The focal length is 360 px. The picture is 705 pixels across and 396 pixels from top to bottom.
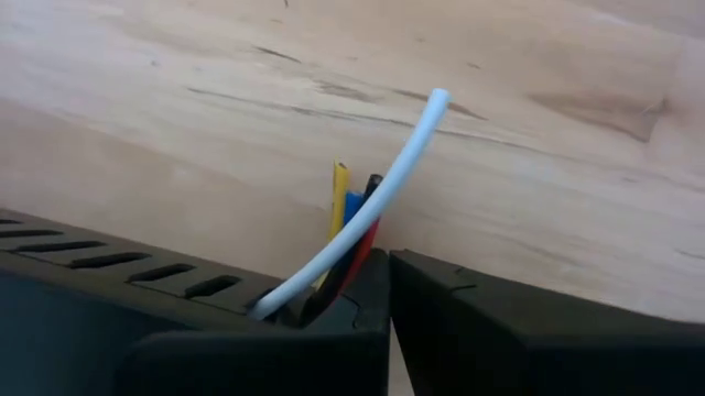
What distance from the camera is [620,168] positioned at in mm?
108

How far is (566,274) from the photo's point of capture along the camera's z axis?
10.8 cm

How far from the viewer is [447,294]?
0.209ft

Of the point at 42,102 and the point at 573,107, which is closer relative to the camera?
the point at 573,107

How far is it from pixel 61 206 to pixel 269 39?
0.315 ft

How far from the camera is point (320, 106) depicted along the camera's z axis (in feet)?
0.390

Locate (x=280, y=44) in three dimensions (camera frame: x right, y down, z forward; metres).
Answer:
(-0.025, -0.053, 0.121)

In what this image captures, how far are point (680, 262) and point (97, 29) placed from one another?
8.19 inches

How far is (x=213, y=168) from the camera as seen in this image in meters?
0.122

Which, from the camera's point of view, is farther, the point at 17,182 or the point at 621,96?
the point at 17,182

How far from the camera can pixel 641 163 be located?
0.352 feet

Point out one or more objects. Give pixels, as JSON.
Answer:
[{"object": "white ziptie", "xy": [375, 198]}, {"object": "cables", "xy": [351, 224]}]

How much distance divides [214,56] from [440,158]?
0.279 ft

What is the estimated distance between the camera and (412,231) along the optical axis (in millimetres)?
114

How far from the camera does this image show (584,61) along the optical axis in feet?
0.362

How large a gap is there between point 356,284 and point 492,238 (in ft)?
0.175

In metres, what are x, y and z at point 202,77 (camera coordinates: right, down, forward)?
(-0.053, -0.042, 0.124)
